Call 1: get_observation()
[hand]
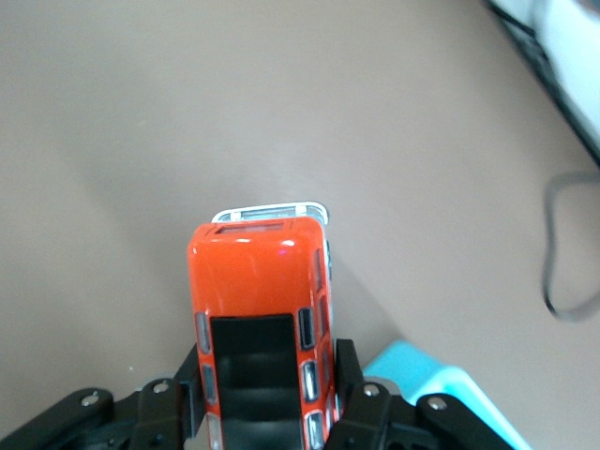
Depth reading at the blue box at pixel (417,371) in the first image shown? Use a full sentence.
The distance between the lens and the blue box at pixel (417,371) in the first image shown is 26 cm.

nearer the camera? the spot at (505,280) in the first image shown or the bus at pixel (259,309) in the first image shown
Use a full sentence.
Out of the spot at (505,280) in the first image shown and the bus at pixel (259,309) in the first image shown, closest to the camera is the bus at pixel (259,309) in the first image shown.

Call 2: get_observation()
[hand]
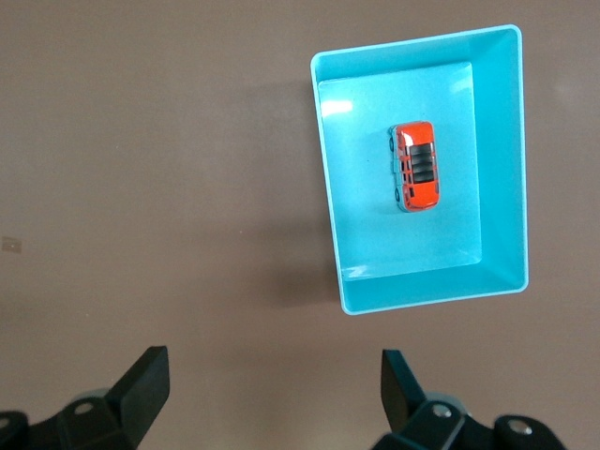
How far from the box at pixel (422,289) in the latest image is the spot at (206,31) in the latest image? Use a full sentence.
The box at pixel (422,289) in the latest image lies at a distance from the spot at (206,31) in the latest image of about 47 cm.

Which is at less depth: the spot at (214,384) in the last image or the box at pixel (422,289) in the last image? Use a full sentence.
Looking at the spot at (214,384) in the last image and the box at pixel (422,289) in the last image, what sits nearer the lens is the box at pixel (422,289) in the last image.

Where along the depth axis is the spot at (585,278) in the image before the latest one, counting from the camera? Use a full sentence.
Seen from the camera, the spot at (585,278) in the image before the latest one lies at a depth of 34 cm.

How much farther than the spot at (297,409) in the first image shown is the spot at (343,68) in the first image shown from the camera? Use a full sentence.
The spot at (343,68) in the first image shown is more remote from the camera than the spot at (297,409) in the first image shown by 21 cm.

